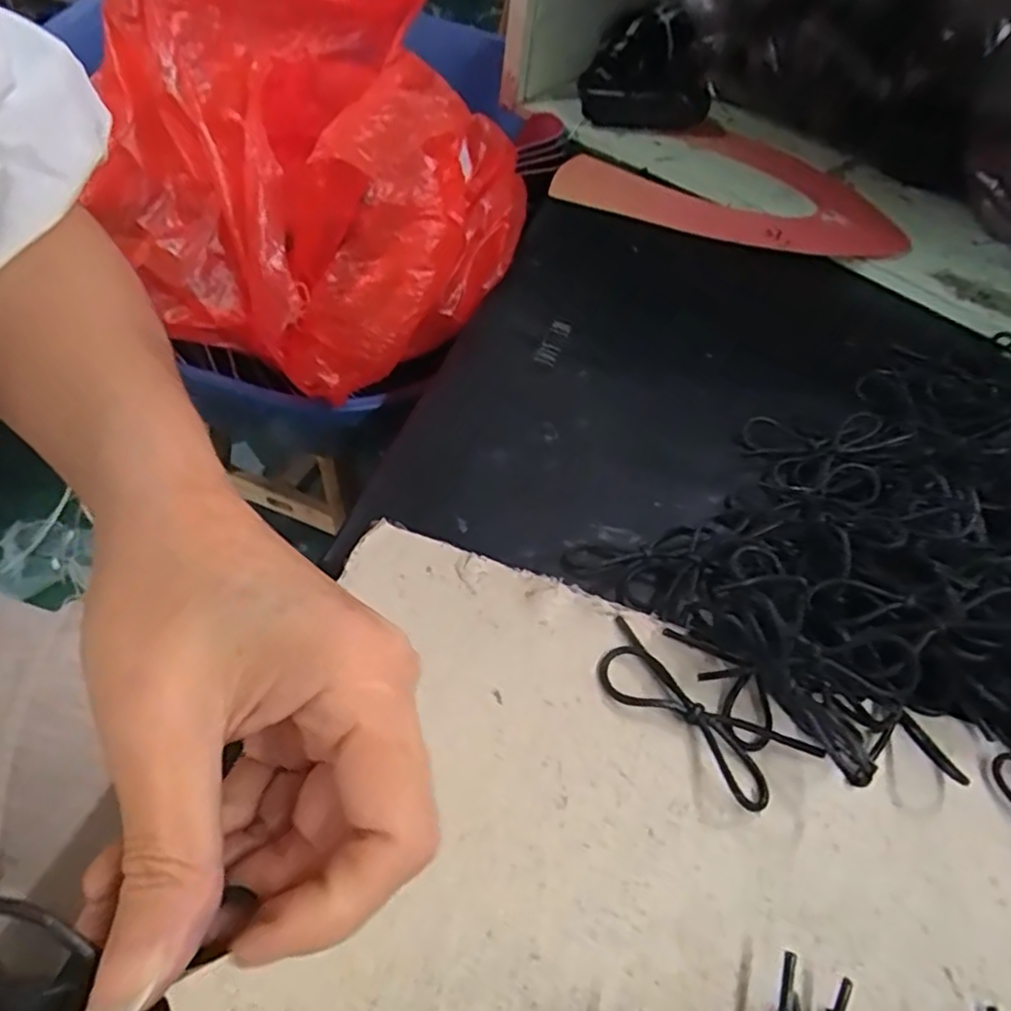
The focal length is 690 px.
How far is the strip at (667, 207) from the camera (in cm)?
56.7
